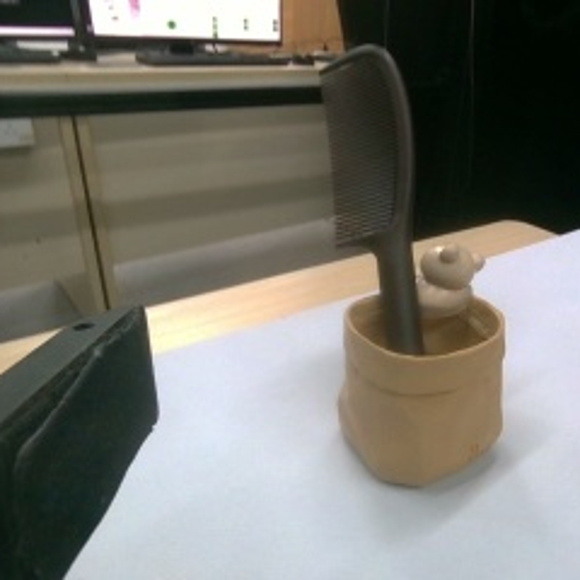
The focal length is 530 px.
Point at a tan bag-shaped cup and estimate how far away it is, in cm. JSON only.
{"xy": [424, 387], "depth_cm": 22.2}
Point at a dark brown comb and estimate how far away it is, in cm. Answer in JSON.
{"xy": [375, 170], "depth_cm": 26.2}
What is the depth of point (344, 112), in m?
0.277
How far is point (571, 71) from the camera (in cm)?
106.5
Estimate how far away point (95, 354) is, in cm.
7.4
